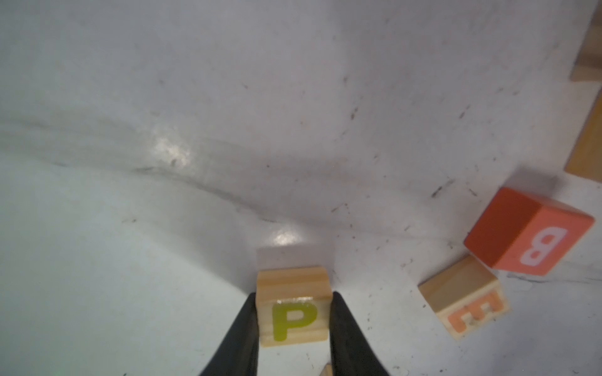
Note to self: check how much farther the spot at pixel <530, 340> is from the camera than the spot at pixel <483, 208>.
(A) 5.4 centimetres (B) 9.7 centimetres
A
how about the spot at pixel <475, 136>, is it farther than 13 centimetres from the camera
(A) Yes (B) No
B
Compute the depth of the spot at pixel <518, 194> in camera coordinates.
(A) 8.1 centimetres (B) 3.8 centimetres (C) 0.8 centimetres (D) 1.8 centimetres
A
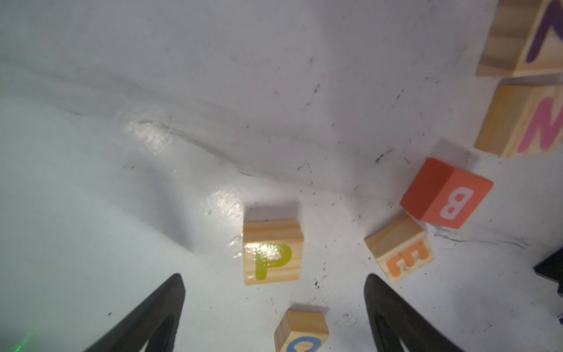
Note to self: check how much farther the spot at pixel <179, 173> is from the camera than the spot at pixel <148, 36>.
2.1 centimetres.
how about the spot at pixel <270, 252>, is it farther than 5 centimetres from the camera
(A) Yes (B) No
A
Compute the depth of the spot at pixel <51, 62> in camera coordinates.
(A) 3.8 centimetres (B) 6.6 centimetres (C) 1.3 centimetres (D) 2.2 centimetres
B
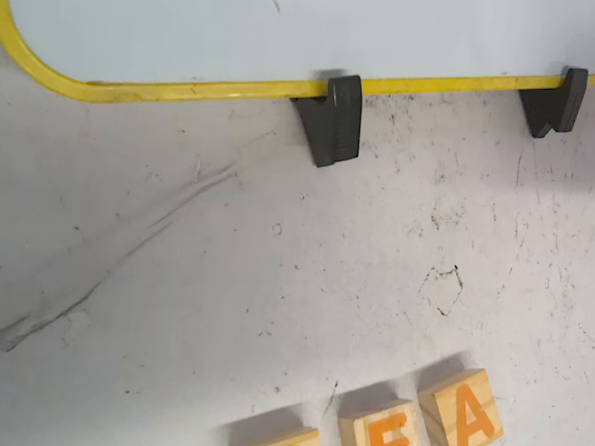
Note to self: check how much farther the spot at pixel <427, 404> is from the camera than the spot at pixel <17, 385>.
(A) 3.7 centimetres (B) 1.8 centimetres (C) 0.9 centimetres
A
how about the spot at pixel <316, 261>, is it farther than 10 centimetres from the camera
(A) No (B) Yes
B
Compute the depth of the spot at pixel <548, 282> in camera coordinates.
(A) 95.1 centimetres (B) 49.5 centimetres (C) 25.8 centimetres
C
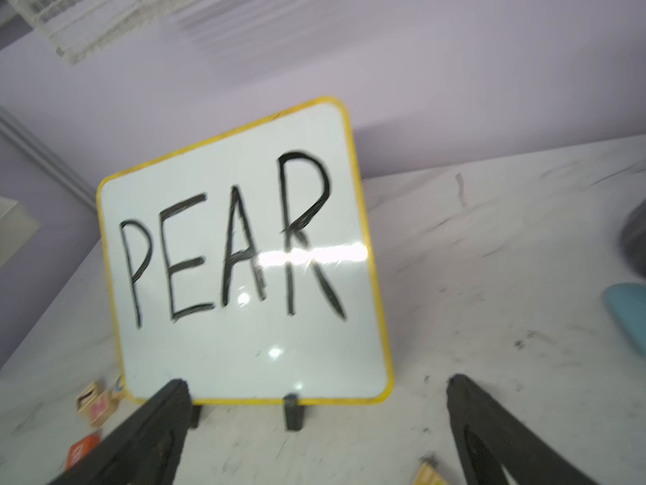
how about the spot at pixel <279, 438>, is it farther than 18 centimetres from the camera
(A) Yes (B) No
A
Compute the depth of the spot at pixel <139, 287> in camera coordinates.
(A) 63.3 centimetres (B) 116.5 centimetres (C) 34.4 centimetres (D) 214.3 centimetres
C
